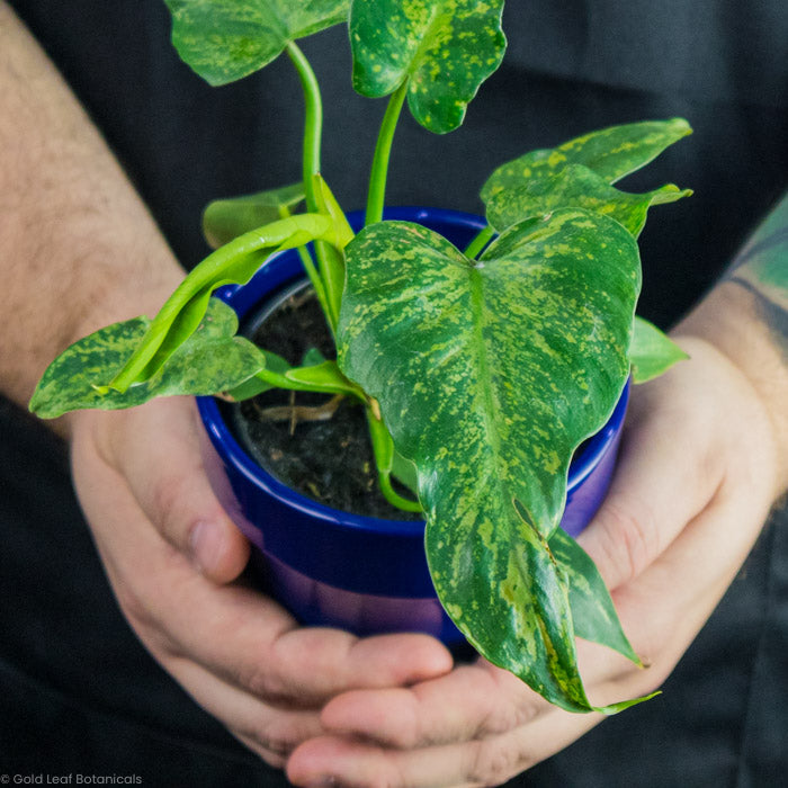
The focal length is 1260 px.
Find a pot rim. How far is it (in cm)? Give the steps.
Pixel: (331, 513)
Edges: (199, 399), (621, 415)
Apparent span = sqrt((621 - 199)^2 + (415 - 399)^2) = 422 px
Actual span ≈ 12.9 cm
Distance = focal length * actual span / apparent span = 1260 * 12.9 / 422 = 38.5 cm
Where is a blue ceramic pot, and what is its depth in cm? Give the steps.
Pixel: (347, 543)
Edges: (354, 630), (360, 218)
Apparent span = sqrt((360 - 354)^2 + (630 - 218)^2) = 412 px
Actual span ≈ 13.0 cm
Distance = focal length * actual span / apparent span = 1260 * 13.0 / 412 = 39.8 cm
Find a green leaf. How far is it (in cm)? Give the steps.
Pixel: (497, 409)
Edges: (486, 250), (530, 686)
Apparent span = sqrt((530 - 486)^2 + (686 - 250)^2) = 438 px
Actual span ≈ 10.5 cm
Distance = focal length * actual span / apparent span = 1260 * 10.5 / 438 = 30.2 cm
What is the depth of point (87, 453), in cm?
53.9
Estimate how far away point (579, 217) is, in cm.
31.8
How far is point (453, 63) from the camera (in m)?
0.342
